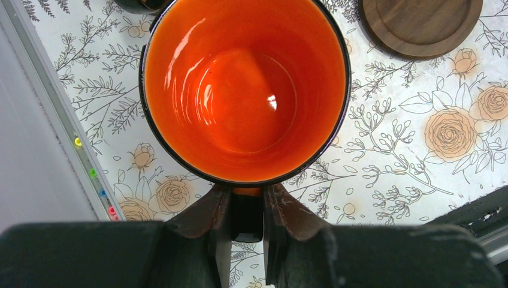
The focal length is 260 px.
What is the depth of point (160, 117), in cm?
11.4
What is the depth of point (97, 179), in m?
0.209
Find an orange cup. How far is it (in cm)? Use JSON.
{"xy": [245, 70], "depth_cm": 15.1}
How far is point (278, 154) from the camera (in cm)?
13.5
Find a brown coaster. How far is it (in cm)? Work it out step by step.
Position in the image: (419, 28)
Opposite edges: (366, 29), (472, 29)
Size in the image = 472 - 366 = 106 px
Actual size ≈ 7.8 cm
Depth = focal length · actual size / size in the image = 260 · 7.8 / 106 = 19.1 cm
